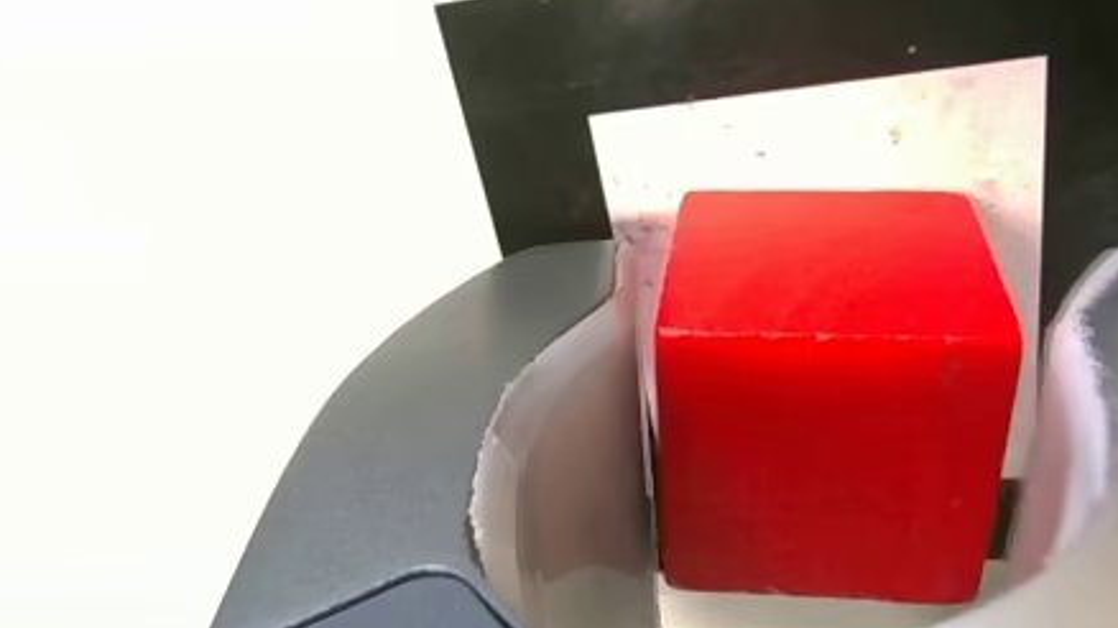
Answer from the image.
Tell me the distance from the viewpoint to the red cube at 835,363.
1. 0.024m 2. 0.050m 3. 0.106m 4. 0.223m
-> 3. 0.106m
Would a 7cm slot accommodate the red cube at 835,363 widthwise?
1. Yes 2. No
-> 1. Yes
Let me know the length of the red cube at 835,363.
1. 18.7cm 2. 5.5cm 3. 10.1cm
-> 2. 5.5cm
